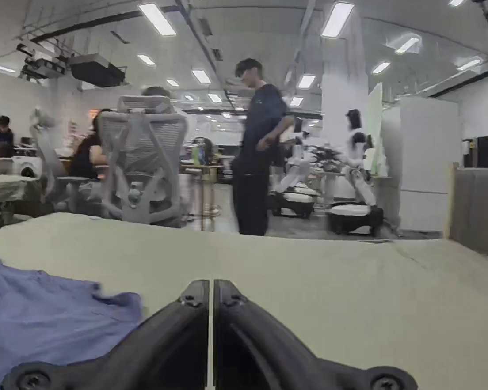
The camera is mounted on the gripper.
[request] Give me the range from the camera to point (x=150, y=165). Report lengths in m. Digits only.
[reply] 1.25
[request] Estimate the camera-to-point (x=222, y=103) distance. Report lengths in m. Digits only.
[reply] 7.52
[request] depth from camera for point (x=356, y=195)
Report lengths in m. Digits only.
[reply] 3.20
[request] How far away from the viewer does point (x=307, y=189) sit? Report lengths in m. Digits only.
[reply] 4.27
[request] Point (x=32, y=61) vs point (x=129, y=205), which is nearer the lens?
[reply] point (x=129, y=205)
